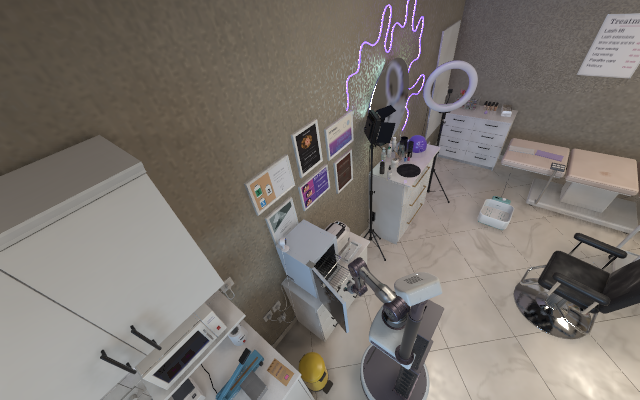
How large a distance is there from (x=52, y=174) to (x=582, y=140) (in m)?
4.97

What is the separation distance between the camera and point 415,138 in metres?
2.83

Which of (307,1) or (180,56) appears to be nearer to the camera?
(180,56)

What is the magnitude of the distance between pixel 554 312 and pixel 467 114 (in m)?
2.62

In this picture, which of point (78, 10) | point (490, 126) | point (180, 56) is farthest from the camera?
point (490, 126)

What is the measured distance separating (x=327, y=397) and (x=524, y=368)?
5.326 ft

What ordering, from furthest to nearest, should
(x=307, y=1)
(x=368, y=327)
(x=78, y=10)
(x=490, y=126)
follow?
(x=490, y=126) > (x=368, y=327) > (x=307, y=1) > (x=78, y=10)

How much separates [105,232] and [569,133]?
480.9 centimetres

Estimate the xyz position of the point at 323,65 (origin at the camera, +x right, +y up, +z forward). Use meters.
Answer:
(0.022, 0.858, 1.638)

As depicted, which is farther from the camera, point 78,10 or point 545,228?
point 545,228

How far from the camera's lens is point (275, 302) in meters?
2.18

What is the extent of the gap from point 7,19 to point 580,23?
14.581ft

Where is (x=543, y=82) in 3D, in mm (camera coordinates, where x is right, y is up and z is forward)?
(2826, 1486, 3247)

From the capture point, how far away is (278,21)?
1.28 metres

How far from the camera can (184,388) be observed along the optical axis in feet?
4.67

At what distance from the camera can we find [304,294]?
6.585 feet

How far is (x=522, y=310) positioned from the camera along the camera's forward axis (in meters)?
2.40

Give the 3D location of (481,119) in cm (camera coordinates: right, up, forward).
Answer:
(223.3, 111.3, 355.1)

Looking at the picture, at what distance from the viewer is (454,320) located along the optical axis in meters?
2.42

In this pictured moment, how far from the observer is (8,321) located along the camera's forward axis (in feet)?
2.02

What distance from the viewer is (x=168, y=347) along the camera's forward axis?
3.673ft

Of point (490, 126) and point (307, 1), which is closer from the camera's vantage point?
point (307, 1)

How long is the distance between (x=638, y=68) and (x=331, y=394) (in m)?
4.48
